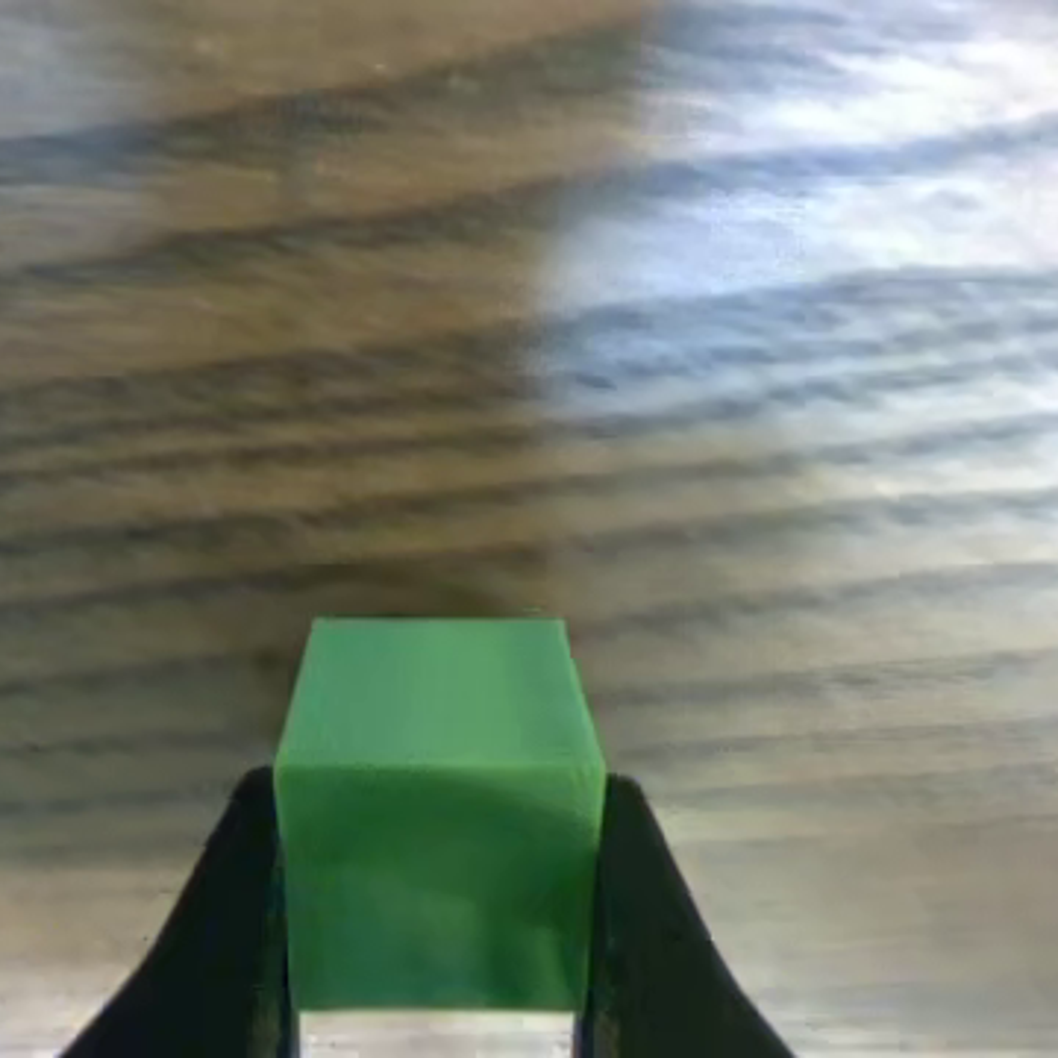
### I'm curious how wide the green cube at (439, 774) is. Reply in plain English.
The real-world width of the green cube at (439, 774) is close to 27 mm.

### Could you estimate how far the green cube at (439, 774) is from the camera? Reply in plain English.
The distance between the lens and the green cube at (439, 774) is 81 mm.

